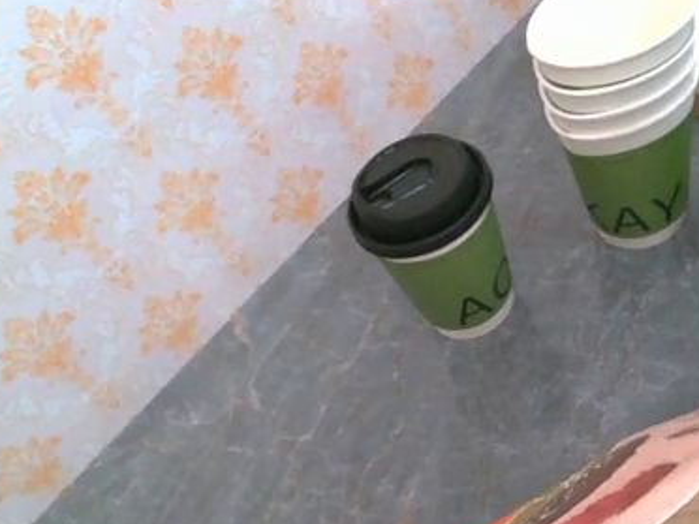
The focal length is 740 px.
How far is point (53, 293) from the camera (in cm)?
49.0
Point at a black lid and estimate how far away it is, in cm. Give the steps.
Pixel: (421, 192)
Edge pixels: (351, 228), (484, 162)
Apparent span = sqrt((484 - 351)**2 + (228 - 162)**2) = 148 px
Real span ~ 8.6 cm
Distance from the camera = focal length * real span / apparent span = 740 * 8.6 / 148 = 43.0 cm
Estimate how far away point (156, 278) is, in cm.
54.0
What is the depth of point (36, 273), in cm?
47.6
